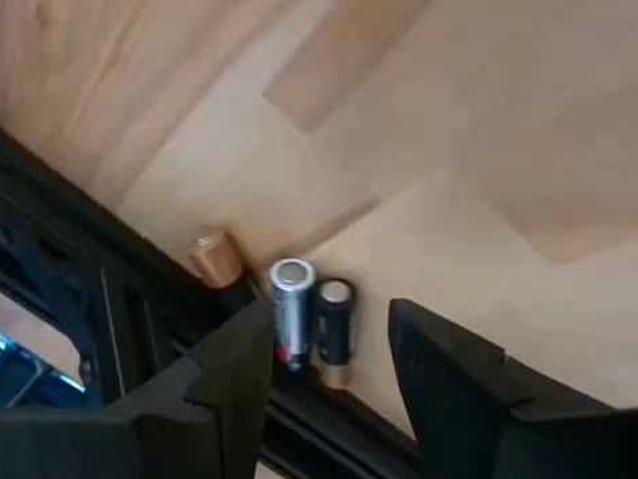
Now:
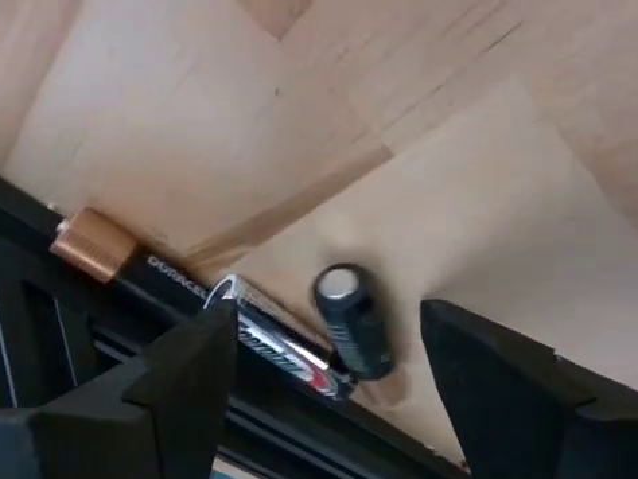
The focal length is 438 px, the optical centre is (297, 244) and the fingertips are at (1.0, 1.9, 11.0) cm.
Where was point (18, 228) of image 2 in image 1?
[123, 248]
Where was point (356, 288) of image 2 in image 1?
[348, 298]
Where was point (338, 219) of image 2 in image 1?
[344, 246]
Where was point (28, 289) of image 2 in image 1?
[127, 291]
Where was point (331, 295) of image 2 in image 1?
[329, 298]
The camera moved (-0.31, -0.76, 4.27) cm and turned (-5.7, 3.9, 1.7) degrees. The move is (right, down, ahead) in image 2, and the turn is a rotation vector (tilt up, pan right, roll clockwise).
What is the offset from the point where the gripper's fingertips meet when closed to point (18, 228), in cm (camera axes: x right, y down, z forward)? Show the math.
In image 1: (123, 248)
Lens distortion: small
With the camera's turn undone = (123, 248) rotated by (5.7, -3.9, -1.7) degrees = (86, 210)
Shift in x = 86 − 18 = 68 px
Pixels from centre = 86 − 297 = -211 px
Depth = (focal length × move right − pixels from centre × move ahead) ÷ shift = (438 × (-0.31) − (-211) × 4.27) ÷ 68 = (-135.78 − (-900.97)) ÷ 68 = 765.19 ÷ 68 = 11.3 cm
Right of the camera = (x − centre x) × depth ÷ focal length = (18 − 297) × 11.3 ÷ 438 = -7.2 cm
Down from the camera = (y − centre y) × depth ÷ focal length = (228 − 244) × 11.3 ÷ 438 = -0.4 cm
Offset = (right, down, depth) − fingertips = (-7.2, -0.4, 11.3) − (1.0, 1.9, 11.0) = (-8.2, -2.3, 0.3) cm
Is that point where the fingertips would close? no
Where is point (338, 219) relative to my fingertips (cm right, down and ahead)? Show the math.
In image 1: (344, 246)
Lens distortion: small
With the camera's turn undone = (344, 246) rotated by (5.7, -3.9, -1.7) degrees = (314, 201)
Shift in x = 314 − 338 = -24 px
Pixels from centre = 314 − 297 = 17 px
Depth = (focal length × move right − pixels from centre × move ahead) ÷ shift = (438 × (-0.31) − 17 × 4.27) ÷ (-24) = (-135.78 − 72.59) ÷ (-24) = -208.37 ÷ (-24) = 8.7 cm
Right of the camera = (x − centre x) × depth ÷ focal length = (338 − 297) × 8.7 ÷ 438 = 0.8 cm
Down from the camera = (y − centre y) × depth ÷ focal length = (219 − 244) × 8.7 ÷ 438 = -0.5 cm
Offset = (right, down, depth) − fingertips = (0.8, -0.5, 8.7) − (1.0, 1.9, 11.0) = (-0.2, -2.4, -2.3) cm
Is that point where the fingertips would close? no
